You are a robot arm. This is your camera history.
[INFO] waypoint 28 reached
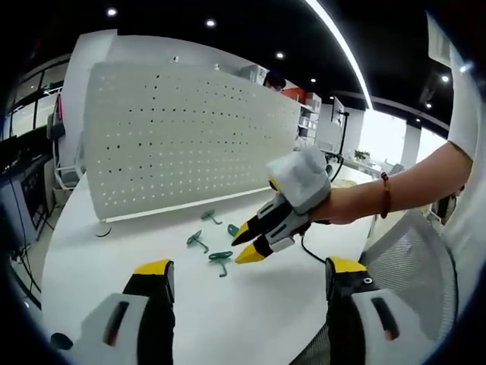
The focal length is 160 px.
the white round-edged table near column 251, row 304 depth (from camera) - 19.2 cm
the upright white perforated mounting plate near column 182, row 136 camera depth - 35.0 cm
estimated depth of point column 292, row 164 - 19.1 cm
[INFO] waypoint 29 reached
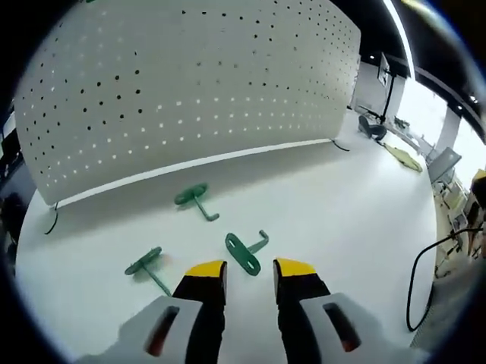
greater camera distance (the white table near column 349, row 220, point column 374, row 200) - point column 374, row 200
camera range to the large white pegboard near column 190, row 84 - 16.3 cm
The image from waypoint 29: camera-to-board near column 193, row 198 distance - 18.3 cm
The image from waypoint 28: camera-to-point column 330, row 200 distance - 20.3 cm
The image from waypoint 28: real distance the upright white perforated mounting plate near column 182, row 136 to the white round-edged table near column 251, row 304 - 36.9 cm
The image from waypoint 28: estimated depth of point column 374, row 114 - 383.3 cm
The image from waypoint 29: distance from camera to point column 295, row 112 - 27.9 cm
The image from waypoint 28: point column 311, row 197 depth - 19.1 cm
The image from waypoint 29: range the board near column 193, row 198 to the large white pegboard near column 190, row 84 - 14.4 cm
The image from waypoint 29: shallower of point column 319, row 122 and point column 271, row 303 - point column 271, row 303
